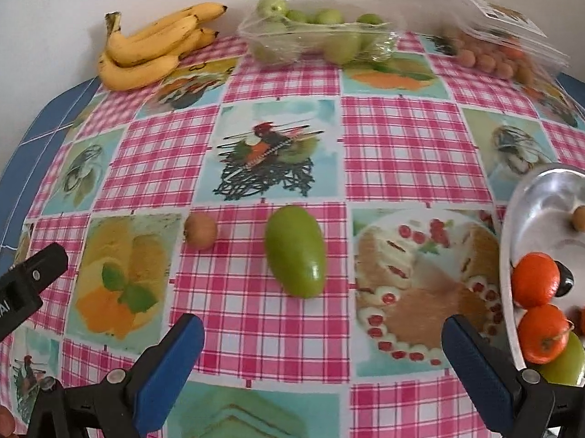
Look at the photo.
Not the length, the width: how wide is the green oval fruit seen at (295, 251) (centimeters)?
The green oval fruit seen at (295, 251) has a width of 3.4 cm.
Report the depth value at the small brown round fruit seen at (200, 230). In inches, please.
The depth of the small brown round fruit seen at (200, 230) is 6.7 in.
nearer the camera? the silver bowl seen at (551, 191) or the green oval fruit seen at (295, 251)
In the comparison between the silver bowl seen at (551, 191) and the green oval fruit seen at (295, 251), the closer to the camera is the green oval fruit.
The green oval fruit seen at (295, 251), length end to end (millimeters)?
The overall length of the green oval fruit seen at (295, 251) works out to 52 mm.
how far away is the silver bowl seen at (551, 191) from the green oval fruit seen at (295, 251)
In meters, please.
distance from the green oval fruit seen at (295, 251) to the silver bowl seen at (551, 191) is roughly 0.219 m
